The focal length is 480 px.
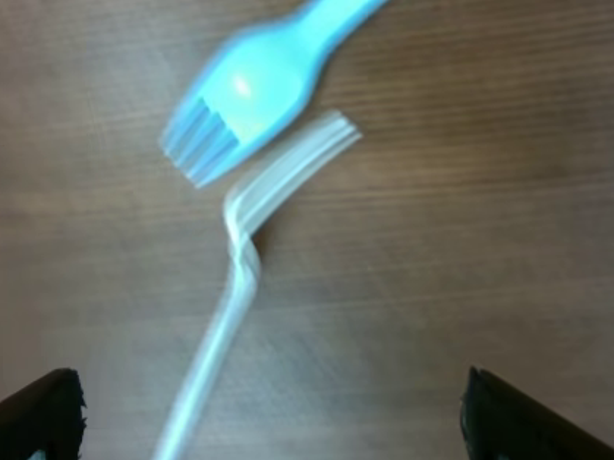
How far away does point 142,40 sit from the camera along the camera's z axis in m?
0.141

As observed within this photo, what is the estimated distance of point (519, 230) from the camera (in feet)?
0.481

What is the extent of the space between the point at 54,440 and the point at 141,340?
0.291ft

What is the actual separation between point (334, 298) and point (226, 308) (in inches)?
1.47

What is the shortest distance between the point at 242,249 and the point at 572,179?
10.1 centimetres

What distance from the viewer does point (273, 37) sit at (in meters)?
0.130

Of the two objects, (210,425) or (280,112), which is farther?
(210,425)

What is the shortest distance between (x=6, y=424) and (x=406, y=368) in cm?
12.3

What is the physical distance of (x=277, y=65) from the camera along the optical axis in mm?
129

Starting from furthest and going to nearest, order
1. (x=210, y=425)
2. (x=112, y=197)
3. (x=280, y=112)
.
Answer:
1. (x=210, y=425)
2. (x=112, y=197)
3. (x=280, y=112)

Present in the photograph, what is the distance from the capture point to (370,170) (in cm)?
14.6

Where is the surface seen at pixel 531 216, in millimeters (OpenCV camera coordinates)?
(66, -4, 145)

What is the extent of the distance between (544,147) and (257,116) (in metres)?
0.082

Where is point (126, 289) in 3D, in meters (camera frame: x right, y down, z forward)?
(-0.064, 0.021, 0.164)

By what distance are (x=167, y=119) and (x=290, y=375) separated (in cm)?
9.6

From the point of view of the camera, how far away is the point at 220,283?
160mm

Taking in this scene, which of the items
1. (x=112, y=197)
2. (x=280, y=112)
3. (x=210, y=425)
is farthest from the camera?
(x=210, y=425)

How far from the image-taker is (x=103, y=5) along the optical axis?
13.9 centimetres

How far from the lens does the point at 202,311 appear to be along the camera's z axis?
0.163m

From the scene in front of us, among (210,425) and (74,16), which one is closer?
(74,16)

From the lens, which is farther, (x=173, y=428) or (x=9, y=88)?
(x=173, y=428)

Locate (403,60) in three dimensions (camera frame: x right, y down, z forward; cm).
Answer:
(2.7, -4.8, 13.7)

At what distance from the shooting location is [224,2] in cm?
13.6
